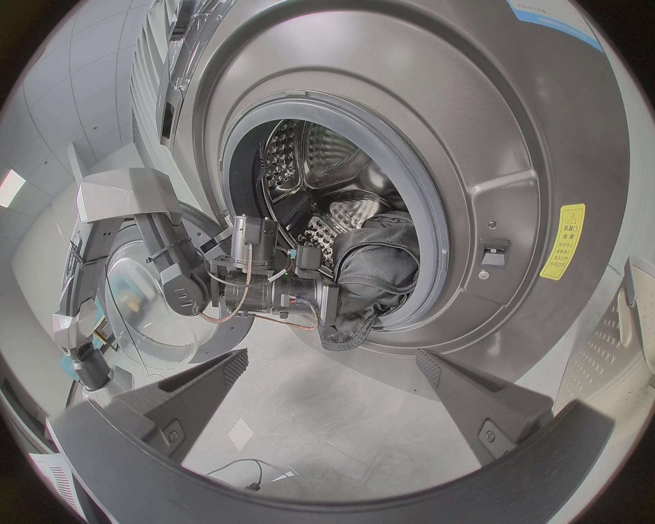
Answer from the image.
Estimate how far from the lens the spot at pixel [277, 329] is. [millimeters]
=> Roughly 788mm from the viewpoint.
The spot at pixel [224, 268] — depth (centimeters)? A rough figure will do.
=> 19cm, roughly.
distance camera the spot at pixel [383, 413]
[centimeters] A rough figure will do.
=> Roughly 37cm.
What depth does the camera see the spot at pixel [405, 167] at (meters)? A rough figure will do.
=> Depth: 0.10m.
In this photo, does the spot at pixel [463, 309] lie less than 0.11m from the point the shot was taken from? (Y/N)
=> N
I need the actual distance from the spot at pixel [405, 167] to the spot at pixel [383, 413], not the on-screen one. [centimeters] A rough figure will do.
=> Around 55cm.
